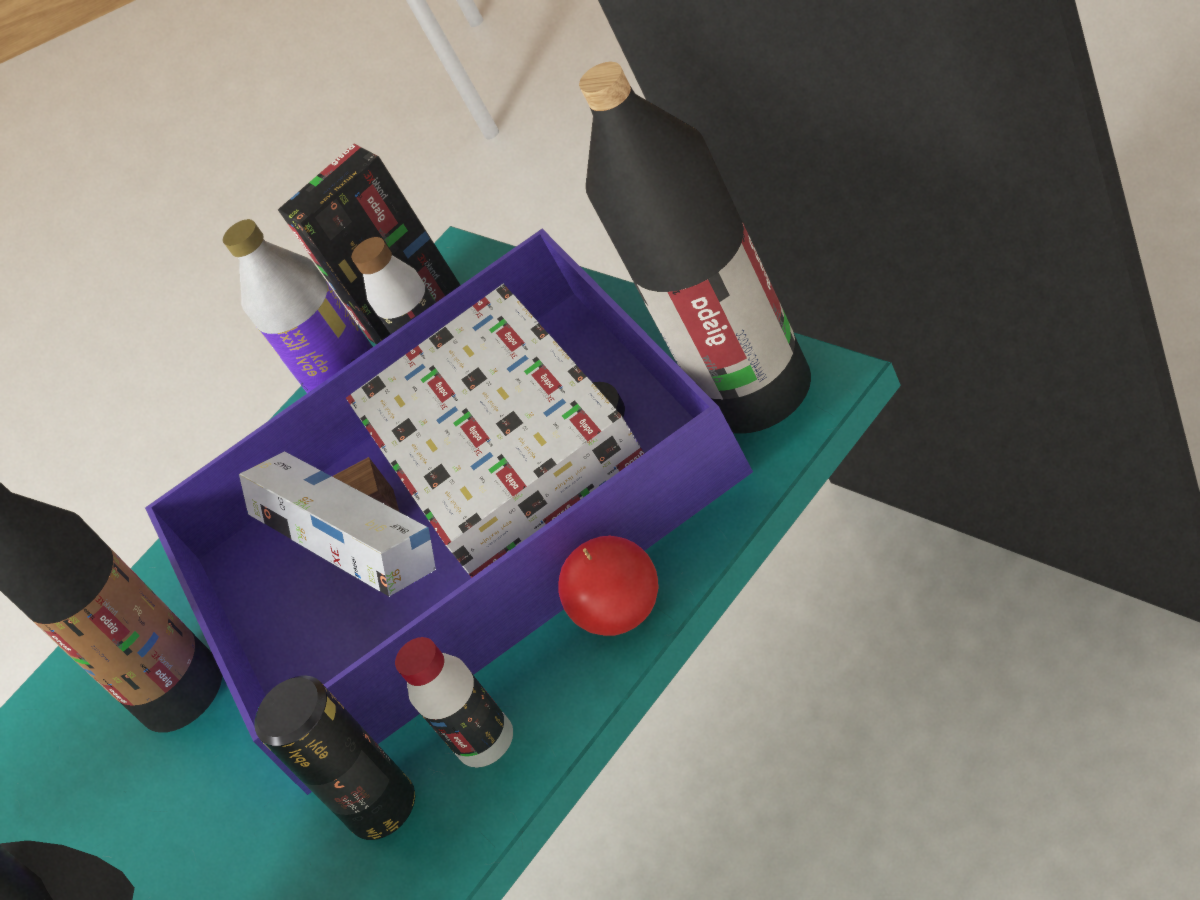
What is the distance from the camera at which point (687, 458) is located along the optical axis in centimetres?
125.6

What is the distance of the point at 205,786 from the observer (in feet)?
4.290

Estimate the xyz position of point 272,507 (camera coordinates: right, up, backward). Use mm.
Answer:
(-253, -44, -1354)

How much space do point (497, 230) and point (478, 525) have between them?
1693mm

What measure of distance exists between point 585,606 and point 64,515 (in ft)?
1.249

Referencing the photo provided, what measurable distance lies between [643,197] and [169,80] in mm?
2771

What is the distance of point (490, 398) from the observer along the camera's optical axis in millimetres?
1314

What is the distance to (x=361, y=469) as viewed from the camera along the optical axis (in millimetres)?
1402

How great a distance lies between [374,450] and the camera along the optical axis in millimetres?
1478

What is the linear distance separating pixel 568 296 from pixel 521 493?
1.026 ft

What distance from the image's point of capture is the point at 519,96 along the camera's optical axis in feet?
10.218

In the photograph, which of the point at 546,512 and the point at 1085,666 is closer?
the point at 546,512

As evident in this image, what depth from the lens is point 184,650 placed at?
52.61 inches

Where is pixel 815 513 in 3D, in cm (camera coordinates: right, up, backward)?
(27.2, -8.0, -221.3)

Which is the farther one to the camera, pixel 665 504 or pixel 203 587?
pixel 203 587

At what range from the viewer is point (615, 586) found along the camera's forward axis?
1.199m

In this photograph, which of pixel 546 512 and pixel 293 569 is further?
pixel 293 569
